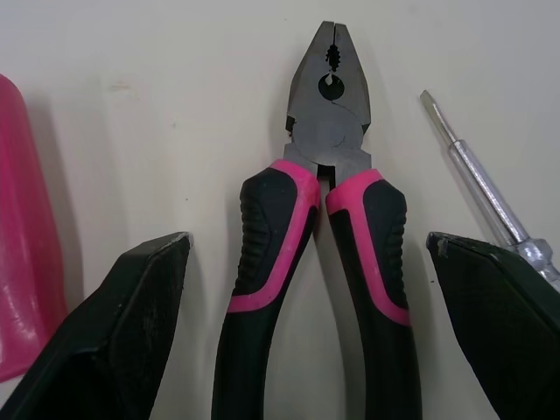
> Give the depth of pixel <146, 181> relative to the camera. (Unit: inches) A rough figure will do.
Around 4 in.
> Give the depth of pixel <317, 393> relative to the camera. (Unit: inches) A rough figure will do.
Around 4 in.
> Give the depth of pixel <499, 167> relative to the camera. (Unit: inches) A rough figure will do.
Around 5 in.
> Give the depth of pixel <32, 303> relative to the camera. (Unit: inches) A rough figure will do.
Around 3 in.
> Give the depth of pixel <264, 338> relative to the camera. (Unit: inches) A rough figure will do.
Around 3 in.
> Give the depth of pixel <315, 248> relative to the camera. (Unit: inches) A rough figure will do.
Around 4 in.
